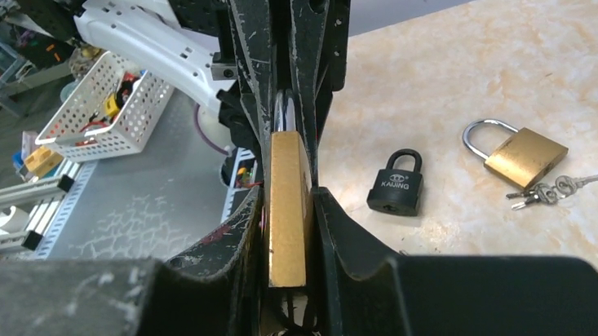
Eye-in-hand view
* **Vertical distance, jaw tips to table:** 258 millimeters
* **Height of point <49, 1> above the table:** 303 millimeters
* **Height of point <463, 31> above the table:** 0 millimeters
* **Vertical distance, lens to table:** 374 millimeters
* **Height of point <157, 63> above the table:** 202 millimeters
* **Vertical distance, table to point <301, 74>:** 287 millimeters
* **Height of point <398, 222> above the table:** 0 millimeters
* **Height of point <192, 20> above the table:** 256 millimeters
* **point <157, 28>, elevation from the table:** 229 millimeters
